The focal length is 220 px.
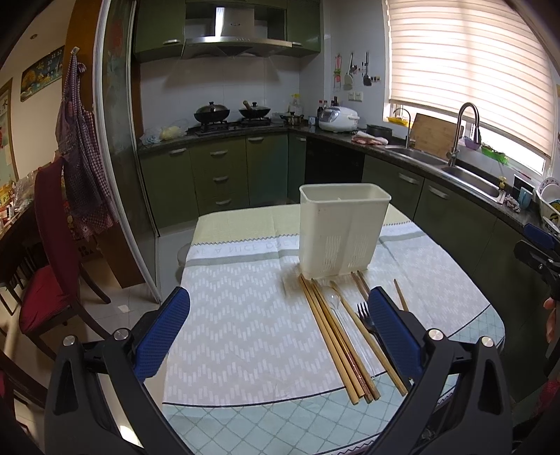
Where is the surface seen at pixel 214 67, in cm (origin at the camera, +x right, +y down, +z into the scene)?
(-62.7, -160.1, 161.4)

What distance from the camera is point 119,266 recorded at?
110.9 centimetres

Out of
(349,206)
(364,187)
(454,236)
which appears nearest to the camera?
(349,206)

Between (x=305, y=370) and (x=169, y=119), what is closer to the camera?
(x=305, y=370)

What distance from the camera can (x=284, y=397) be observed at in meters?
0.205

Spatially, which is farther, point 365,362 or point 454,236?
point 454,236

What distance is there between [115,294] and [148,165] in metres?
0.979

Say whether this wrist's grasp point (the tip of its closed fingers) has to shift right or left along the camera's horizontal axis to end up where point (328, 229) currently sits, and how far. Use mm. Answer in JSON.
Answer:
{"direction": "right", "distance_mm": 76}

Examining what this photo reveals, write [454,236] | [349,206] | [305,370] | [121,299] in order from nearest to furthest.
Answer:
[305,370] < [349,206] < [454,236] < [121,299]

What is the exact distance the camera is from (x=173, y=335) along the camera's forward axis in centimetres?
8.5

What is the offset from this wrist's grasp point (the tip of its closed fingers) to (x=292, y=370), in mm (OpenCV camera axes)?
(19, 149, 108)

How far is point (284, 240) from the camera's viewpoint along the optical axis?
0.482m

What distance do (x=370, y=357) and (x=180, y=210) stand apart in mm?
1783

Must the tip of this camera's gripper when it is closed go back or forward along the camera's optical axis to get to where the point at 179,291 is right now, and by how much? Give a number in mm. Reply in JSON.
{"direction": "back", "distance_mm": 33}

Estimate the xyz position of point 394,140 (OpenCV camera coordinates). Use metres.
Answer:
(0.891, -0.684, 1.381)

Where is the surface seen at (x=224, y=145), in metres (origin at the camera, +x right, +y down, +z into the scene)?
(-0.425, -0.671, 1.590)

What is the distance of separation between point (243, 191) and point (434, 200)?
4.972 ft

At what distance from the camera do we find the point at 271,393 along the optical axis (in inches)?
8.27

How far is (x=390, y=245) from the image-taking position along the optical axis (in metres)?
0.460

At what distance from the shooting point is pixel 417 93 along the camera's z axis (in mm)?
1123

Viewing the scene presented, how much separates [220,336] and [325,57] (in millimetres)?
2364

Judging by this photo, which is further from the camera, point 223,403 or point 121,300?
point 121,300

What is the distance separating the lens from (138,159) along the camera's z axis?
1323 mm

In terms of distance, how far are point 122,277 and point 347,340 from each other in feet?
4.803

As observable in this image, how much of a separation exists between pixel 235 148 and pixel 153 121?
0.925 meters

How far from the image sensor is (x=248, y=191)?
1914 millimetres

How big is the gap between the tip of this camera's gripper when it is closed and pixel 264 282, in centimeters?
25.5
